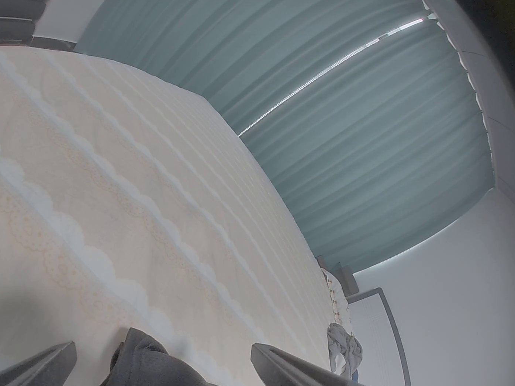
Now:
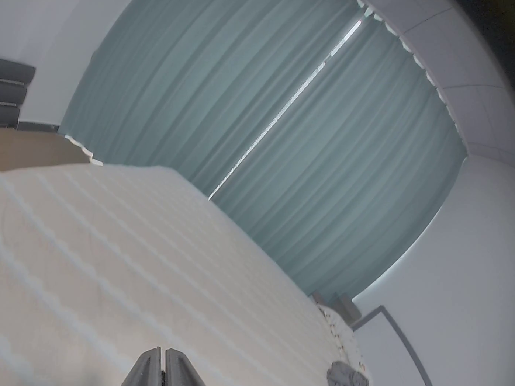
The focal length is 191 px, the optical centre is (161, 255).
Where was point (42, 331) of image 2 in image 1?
[96, 194]
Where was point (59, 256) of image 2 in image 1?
[111, 126]
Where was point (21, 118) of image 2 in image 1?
[36, 34]
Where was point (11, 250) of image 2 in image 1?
[53, 106]
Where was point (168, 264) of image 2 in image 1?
[215, 173]
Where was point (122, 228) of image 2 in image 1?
[170, 126]
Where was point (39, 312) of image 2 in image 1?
[91, 171]
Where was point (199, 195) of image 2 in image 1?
[230, 130]
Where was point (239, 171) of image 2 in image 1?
[272, 116]
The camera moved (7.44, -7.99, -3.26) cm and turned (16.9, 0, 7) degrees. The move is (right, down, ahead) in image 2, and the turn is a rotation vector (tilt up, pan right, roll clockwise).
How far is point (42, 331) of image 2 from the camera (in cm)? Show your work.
In image 1: (96, 194)
Lens distortion: too large to triangulate
Depth ≈ 17.6 cm
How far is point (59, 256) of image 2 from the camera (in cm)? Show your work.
In image 1: (111, 126)
Lens distortion: too large to triangulate
Depth ≈ 25.7 cm
